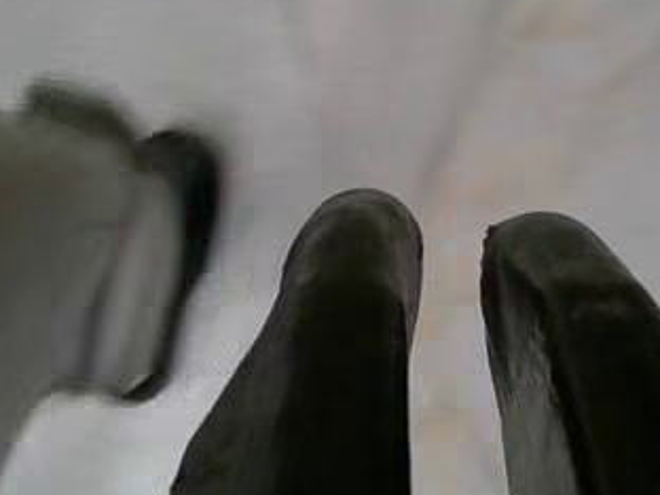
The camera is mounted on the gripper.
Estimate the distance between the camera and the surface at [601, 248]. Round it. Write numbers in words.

Nine centimetres

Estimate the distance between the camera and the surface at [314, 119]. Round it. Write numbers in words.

Sixty-three centimetres

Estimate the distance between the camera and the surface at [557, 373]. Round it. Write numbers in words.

Seven centimetres

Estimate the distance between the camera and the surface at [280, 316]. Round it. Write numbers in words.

Eight centimetres

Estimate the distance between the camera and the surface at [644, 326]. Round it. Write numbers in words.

Seven centimetres

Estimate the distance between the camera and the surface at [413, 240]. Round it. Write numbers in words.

Ten centimetres

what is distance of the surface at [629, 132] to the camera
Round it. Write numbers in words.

Sixty-four centimetres

